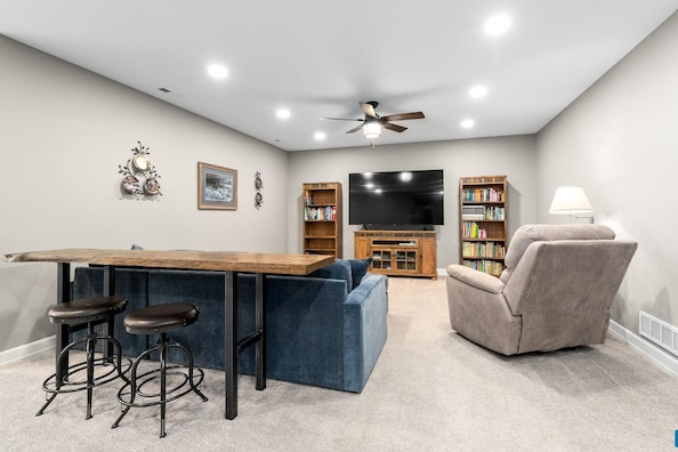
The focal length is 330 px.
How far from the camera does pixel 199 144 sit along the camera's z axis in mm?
4686

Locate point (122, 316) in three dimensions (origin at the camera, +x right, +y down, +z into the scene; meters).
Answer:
(-1.67, 0.70, 2.60)

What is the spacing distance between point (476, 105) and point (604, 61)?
1.38 m

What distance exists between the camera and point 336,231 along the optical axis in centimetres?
660

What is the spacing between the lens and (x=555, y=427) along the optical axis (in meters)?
1.65

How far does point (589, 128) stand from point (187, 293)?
4328 mm

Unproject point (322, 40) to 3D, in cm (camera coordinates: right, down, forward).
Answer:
(-13, -151, 276)

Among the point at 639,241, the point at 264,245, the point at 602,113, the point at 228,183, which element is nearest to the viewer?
the point at 639,241

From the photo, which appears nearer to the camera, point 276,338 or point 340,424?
point 340,424

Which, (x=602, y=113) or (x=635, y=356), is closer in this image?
(x=635, y=356)

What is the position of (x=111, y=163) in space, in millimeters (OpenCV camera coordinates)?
(-2313, -629, 3457)

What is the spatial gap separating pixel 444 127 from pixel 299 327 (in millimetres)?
4303

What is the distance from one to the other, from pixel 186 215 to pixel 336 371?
129 inches

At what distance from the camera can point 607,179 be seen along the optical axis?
328 cm

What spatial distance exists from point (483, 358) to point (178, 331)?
2269 millimetres

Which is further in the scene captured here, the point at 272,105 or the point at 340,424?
the point at 272,105

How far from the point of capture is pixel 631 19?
244cm

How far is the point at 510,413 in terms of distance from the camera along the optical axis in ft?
5.85

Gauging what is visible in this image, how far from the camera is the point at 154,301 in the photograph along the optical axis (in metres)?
2.45

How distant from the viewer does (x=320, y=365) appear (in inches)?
82.3

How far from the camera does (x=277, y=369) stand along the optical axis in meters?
2.18

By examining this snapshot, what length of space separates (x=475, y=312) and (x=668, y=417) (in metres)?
1.20

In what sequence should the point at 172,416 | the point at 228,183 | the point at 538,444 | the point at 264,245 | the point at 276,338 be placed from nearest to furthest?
the point at 538,444 < the point at 172,416 < the point at 276,338 < the point at 228,183 < the point at 264,245
